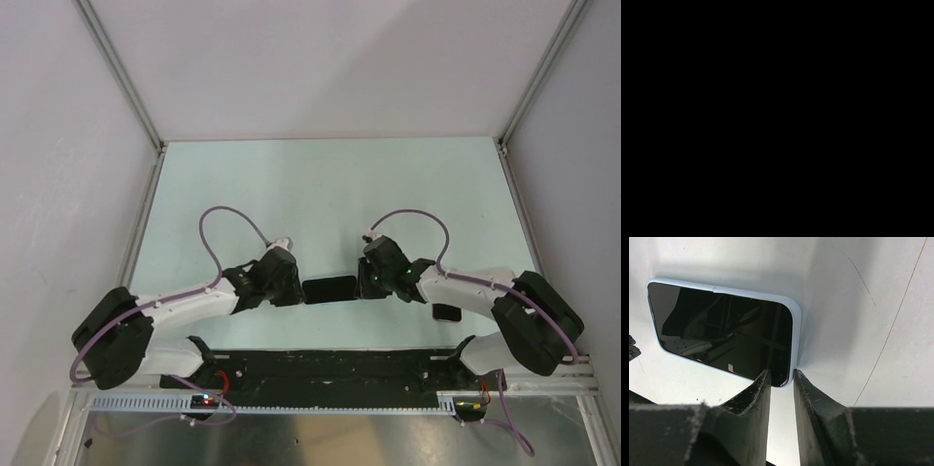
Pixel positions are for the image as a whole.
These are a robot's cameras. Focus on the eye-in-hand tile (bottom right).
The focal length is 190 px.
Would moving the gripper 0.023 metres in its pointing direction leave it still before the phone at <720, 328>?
Yes.

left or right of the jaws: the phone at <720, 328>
Left.

